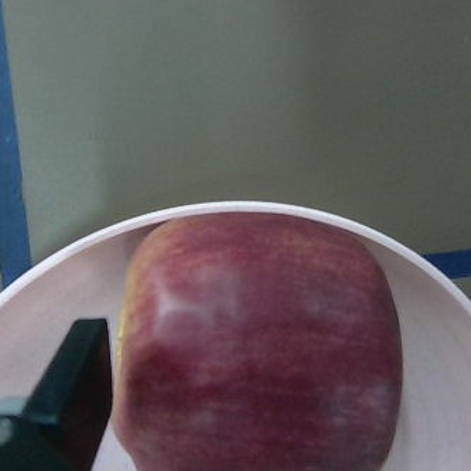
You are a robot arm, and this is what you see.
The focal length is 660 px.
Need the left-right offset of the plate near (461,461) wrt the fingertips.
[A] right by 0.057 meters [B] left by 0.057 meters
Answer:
A
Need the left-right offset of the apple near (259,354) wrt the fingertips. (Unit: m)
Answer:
left by 0.012 meters
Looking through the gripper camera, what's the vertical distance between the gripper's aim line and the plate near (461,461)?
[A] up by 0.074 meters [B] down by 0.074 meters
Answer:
B
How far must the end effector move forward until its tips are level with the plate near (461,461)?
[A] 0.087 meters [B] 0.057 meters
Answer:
B
